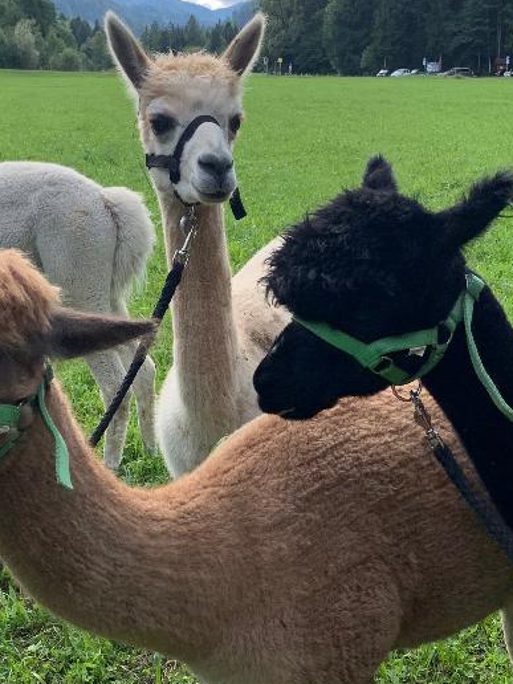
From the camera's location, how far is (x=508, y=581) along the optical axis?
87.6 inches

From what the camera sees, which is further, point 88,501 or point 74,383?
point 74,383

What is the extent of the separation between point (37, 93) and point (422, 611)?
4445cm

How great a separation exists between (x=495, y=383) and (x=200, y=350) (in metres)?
1.41

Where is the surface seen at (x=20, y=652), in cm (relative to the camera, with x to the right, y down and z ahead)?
(-95, 126, 327)

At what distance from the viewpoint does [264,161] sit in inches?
681

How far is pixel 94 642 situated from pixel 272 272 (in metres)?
2.19

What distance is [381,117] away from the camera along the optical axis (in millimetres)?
28178

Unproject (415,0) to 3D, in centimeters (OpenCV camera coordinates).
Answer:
(1479, -3176, 7874)

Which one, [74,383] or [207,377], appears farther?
[74,383]

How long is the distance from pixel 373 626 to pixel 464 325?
78cm

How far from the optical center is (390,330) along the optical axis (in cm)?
170

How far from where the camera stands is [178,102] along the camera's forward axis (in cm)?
330

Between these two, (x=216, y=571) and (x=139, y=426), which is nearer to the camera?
(x=216, y=571)

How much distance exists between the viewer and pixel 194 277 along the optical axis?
3.04 metres

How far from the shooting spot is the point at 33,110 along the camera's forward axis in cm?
3109

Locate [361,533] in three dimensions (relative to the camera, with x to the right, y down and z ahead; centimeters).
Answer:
(26, 47, 203)

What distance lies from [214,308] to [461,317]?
4.64ft

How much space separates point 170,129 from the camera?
10.9 feet

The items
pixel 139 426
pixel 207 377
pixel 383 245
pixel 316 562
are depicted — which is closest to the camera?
pixel 383 245

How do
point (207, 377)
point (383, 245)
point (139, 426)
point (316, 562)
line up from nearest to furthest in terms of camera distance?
point (383, 245), point (316, 562), point (207, 377), point (139, 426)

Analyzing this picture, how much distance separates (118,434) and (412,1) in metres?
81.9

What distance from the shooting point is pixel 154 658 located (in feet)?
10.9
